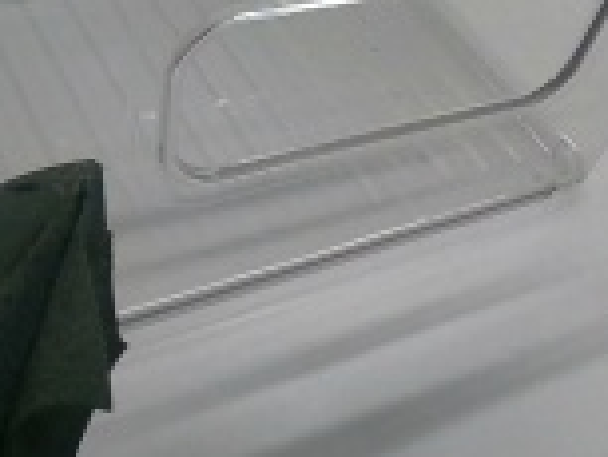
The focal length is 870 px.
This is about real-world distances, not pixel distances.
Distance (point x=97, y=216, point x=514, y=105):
0.107m
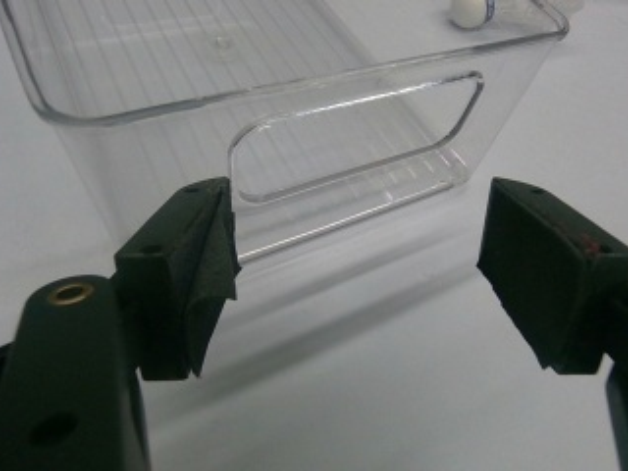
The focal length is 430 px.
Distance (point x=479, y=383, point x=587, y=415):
0.042m
